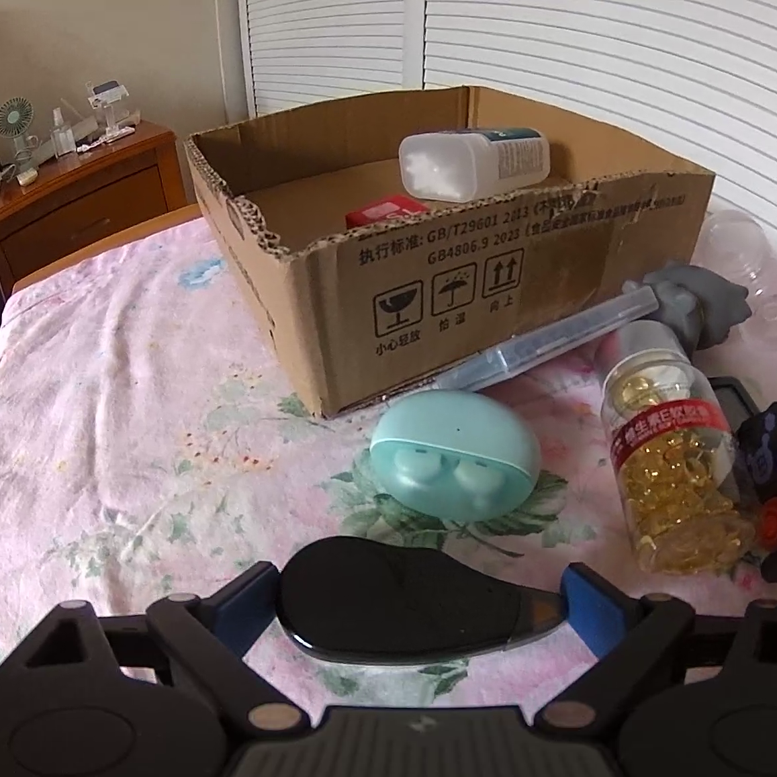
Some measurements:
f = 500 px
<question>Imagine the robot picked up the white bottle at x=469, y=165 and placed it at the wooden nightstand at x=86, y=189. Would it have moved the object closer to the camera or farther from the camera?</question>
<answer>Farther.</answer>
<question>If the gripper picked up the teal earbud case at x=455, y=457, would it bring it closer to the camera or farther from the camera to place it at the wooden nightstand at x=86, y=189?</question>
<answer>Farther.</answer>
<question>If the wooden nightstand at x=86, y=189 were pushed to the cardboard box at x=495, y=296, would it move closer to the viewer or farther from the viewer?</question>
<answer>Closer.</answer>
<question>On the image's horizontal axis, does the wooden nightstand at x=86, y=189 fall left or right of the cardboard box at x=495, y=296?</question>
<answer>Left.</answer>
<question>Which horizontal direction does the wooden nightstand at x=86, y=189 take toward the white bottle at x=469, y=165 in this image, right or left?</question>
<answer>Right.</answer>
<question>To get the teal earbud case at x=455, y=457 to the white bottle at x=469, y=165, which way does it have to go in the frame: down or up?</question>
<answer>Up.</answer>
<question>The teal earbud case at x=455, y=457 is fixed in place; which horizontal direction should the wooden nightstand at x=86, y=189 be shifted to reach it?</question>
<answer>Right.</answer>
